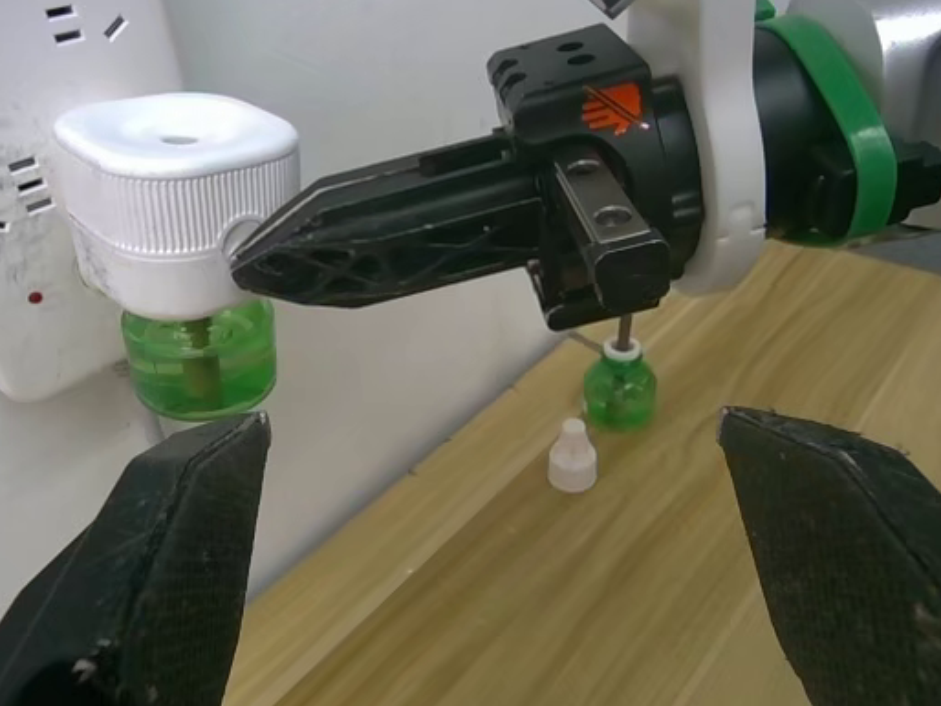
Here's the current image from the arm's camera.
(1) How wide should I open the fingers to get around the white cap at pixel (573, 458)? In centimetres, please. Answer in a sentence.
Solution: To fit around the white cap at pixel (573, 458), the fingers should spread 2.7 cm.
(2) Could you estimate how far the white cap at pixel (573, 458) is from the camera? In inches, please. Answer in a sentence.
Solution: The white cap at pixel (573, 458) has a depth from the camera of 16.4 in.
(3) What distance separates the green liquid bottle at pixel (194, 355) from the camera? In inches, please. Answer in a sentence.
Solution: The camera is separated from the green liquid bottle at pixel (194, 355) by 8.1 in.
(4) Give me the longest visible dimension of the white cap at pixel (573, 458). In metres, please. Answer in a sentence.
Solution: The estimate for the length of the white cap at pixel (573, 458) is 0.044 m.
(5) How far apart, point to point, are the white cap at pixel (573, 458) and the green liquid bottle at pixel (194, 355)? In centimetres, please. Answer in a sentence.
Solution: The white cap at pixel (573, 458) and the green liquid bottle at pixel (194, 355) are 26.4 cm apart.
